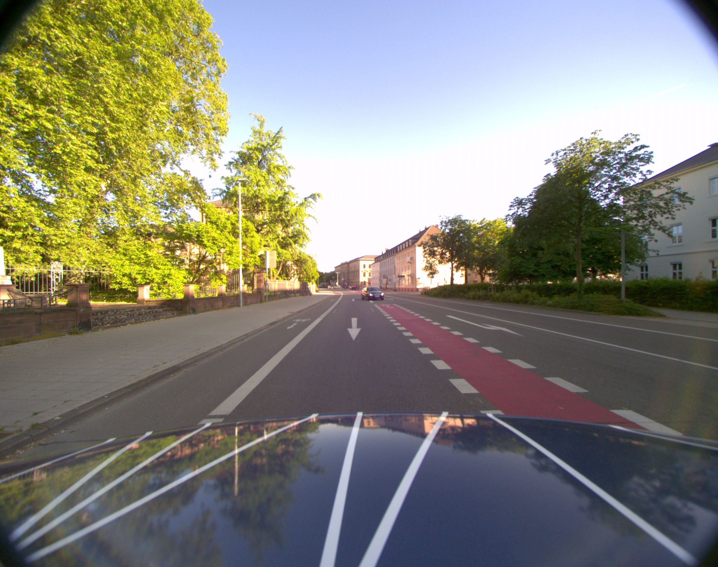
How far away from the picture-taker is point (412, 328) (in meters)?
9.40

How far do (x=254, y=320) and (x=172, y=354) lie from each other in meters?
5.62

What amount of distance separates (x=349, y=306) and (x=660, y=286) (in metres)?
19.9

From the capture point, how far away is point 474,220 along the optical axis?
46185mm

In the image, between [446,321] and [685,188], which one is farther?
[685,188]

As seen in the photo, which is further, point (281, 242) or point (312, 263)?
point (312, 263)

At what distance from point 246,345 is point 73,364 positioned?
3.34 m

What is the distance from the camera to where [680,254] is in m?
26.6

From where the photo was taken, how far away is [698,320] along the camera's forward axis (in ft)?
38.0

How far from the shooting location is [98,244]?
2442cm

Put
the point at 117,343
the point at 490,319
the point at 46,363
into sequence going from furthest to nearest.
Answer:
the point at 490,319, the point at 117,343, the point at 46,363

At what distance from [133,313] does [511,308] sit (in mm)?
21159

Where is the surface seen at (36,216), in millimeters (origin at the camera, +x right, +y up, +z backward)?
(-19073, 4135, -14832)

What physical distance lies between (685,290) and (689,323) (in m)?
5.21

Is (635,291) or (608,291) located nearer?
(635,291)

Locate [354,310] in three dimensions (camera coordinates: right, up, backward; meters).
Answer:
(-0.41, -1.58, -16.28)

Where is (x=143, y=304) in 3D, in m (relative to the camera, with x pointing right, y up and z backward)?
(-10.52, -0.90, -12.21)

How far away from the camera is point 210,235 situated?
51.2 ft

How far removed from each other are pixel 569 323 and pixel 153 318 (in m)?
17.3

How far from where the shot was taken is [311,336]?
8.27 metres

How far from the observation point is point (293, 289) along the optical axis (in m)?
31.8

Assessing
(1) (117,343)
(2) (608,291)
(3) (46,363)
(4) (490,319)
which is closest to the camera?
(3) (46,363)

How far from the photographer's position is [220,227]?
1649 cm
